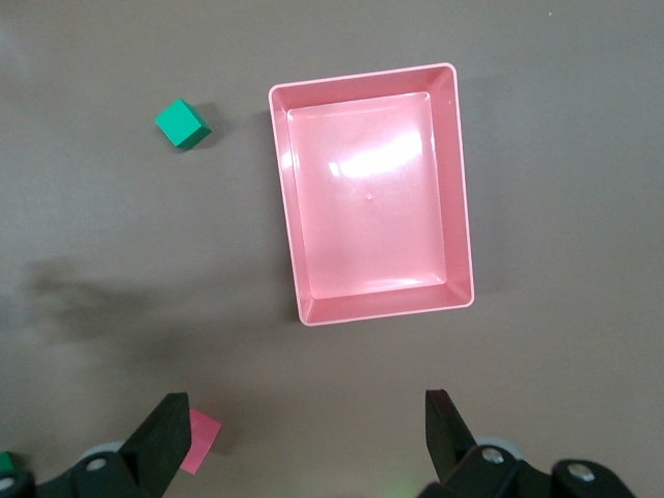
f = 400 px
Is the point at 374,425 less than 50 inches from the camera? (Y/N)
Y
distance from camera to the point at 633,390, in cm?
66.3 centimeters
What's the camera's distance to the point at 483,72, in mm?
593 millimeters
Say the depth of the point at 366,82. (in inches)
20.5 inches
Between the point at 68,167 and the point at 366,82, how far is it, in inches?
18.7 inches
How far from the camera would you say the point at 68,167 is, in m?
0.621 meters
